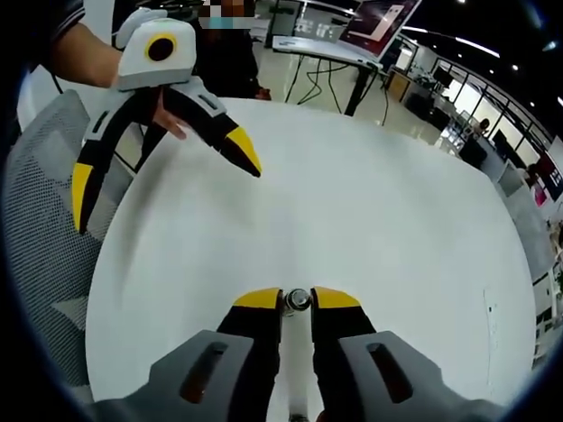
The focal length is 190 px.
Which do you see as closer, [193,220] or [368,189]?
[193,220]

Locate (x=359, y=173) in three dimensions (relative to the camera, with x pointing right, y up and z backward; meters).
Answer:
(0.123, 0.059, -0.280)

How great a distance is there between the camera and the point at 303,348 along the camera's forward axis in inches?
5.18

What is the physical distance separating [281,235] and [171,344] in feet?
0.506

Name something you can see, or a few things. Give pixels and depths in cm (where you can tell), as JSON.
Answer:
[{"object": "white table", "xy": [373, 209], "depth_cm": 23.8}, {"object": "grey mesh chair", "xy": [34, 235]}, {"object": "pin", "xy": [299, 301], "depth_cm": 11.5}]

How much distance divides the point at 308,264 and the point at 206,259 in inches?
3.88

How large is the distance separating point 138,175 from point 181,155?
0.074 metres

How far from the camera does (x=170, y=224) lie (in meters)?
0.182

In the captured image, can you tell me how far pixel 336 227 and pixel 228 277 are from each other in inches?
5.03

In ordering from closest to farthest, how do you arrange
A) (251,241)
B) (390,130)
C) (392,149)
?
(251,241)
(392,149)
(390,130)

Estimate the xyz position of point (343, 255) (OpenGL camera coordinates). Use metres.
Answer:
(0.065, -0.048, -0.191)

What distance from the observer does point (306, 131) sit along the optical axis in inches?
13.04

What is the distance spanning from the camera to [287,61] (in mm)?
3196

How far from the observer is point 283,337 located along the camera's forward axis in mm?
136

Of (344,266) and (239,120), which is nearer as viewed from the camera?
(344,266)

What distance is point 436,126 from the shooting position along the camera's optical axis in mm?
3298

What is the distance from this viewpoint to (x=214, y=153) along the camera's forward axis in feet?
0.845

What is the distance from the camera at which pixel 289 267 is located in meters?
0.176
